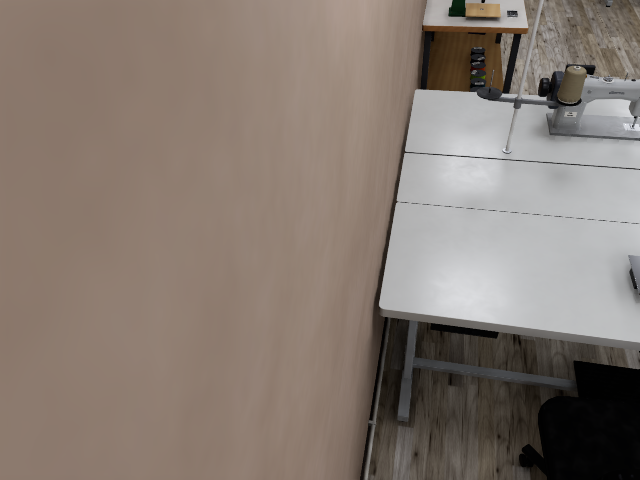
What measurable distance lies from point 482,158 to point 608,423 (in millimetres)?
1156

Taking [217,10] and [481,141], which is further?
[481,141]

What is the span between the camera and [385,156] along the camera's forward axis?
5.377ft

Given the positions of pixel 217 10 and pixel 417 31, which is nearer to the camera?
pixel 217 10

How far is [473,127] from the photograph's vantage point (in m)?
2.490

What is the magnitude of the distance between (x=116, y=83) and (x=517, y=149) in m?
2.352

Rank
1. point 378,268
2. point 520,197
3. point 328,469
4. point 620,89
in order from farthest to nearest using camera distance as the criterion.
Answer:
point 620,89
point 520,197
point 378,268
point 328,469

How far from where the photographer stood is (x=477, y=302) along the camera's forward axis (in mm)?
1732

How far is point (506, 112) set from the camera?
257.0 centimetres

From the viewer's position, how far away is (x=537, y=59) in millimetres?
4669

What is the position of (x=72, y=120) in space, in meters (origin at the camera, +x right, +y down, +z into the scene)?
(-0.096, -0.047, 0.203)

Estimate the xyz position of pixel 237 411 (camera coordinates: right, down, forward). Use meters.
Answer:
(-0.070, 0.146, 0.444)

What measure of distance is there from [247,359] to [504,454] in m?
2.050

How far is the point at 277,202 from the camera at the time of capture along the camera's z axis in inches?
19.54

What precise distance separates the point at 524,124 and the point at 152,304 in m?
2.516

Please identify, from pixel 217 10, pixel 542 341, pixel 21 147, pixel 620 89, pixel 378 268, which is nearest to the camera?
pixel 21 147

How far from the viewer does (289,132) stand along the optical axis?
512mm

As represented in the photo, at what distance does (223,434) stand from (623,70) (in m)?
5.078

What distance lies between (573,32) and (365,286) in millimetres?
4771

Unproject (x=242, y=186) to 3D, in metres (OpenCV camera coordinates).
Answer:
(-0.059, -0.041, 0.398)

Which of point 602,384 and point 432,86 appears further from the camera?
point 432,86

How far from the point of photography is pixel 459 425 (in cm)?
226.0

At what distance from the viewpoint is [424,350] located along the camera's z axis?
2.544m
